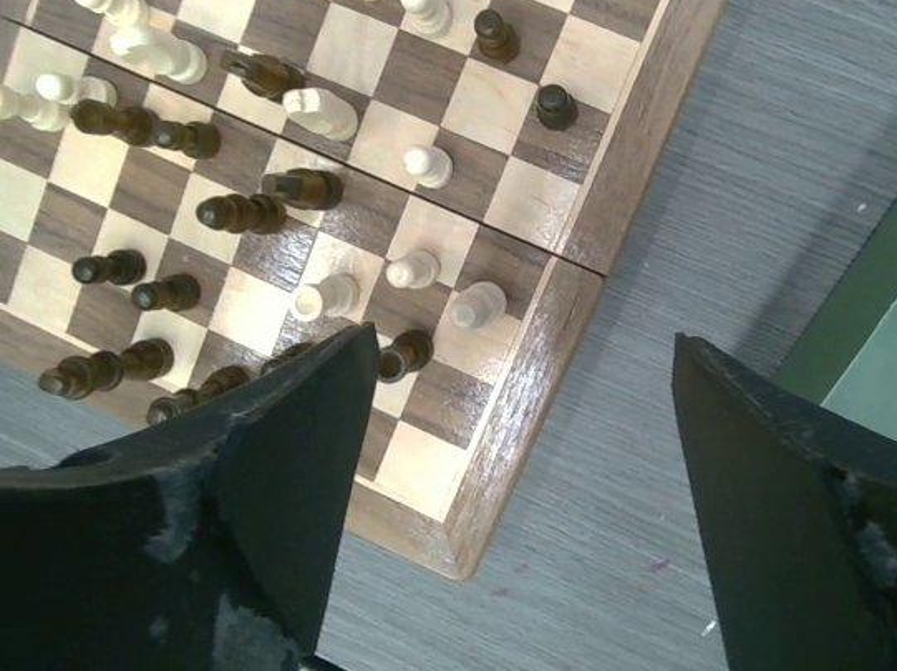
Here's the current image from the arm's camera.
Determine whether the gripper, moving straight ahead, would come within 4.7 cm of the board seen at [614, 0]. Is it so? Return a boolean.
True
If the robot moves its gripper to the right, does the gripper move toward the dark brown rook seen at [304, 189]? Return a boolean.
False
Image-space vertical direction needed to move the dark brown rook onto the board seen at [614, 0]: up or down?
up
